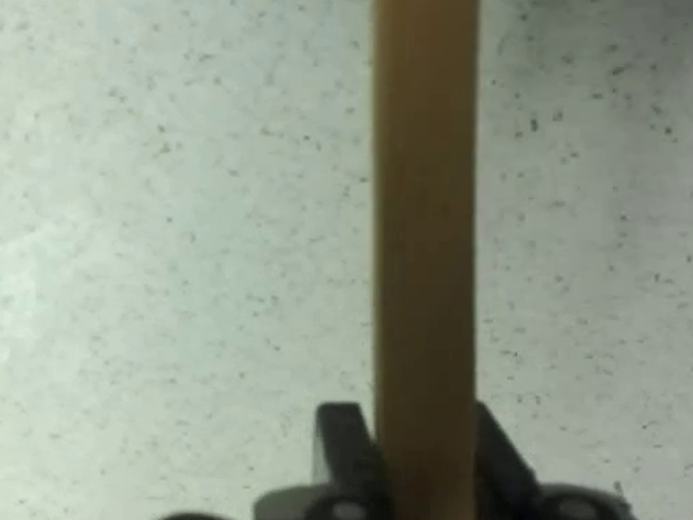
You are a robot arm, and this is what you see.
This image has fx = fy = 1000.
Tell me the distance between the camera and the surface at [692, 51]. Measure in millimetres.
I'd estimate 259 millimeters.

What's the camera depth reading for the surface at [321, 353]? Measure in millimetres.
Maybe 295 millimeters.

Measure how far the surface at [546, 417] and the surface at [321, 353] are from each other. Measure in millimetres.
70 millimeters or so.

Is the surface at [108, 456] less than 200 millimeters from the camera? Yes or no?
No

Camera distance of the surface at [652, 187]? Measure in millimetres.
I'd estimate 274 millimeters.

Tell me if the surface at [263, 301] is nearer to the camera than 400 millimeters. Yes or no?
Yes

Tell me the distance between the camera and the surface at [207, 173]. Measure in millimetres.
270 millimeters.

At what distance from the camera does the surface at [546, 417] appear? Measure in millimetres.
Close to 306 millimeters.

